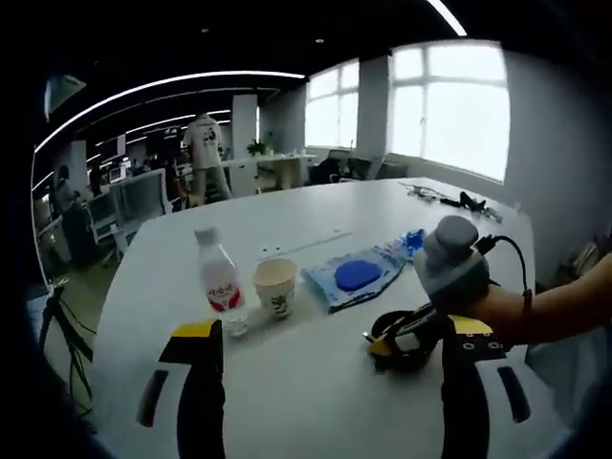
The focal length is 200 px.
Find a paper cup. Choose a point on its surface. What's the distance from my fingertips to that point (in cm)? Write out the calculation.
Where the fingertips would meet: at (321, 314), depth: about 12.4 cm
Paper cup: at (274, 274), depth: about 30.4 cm
Ahead = object depth - fingertip depth = 30.4 - 12.4 = 18.0 cm
Right of the fingertips: about -7.7 cm
Down from the fingertips: about 1.0 cm
Distance = sqrt(ahead^2 + right^2 + down^2) = sqrt(18.0^2 + (-7.7)^2 + 1.0^2) = 19.6 cm
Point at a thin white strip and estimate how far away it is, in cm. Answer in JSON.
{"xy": [277, 74], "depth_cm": 302.5}
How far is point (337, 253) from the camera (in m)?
0.503
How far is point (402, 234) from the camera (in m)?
0.608
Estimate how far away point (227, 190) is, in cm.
242.2
